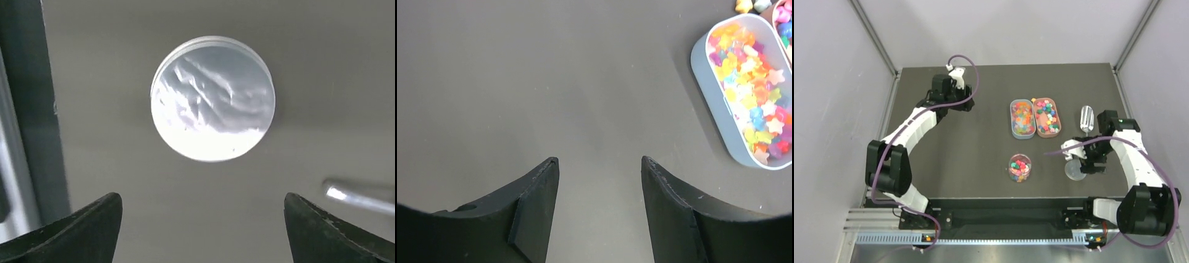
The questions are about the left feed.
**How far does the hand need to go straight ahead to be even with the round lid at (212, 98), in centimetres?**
8.5

